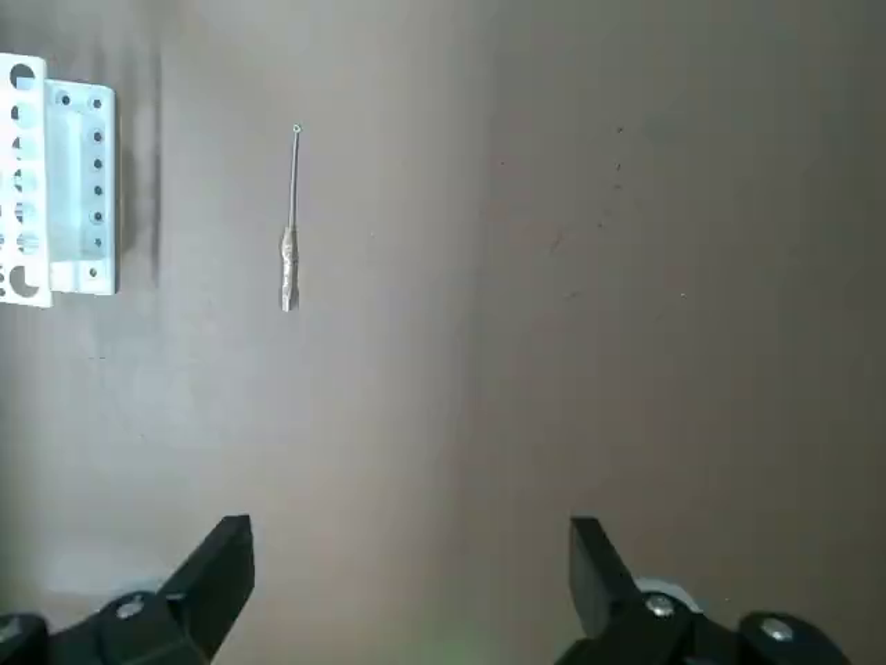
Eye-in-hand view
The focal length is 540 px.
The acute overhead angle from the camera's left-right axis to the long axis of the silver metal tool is 87°.
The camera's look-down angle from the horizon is 79°.
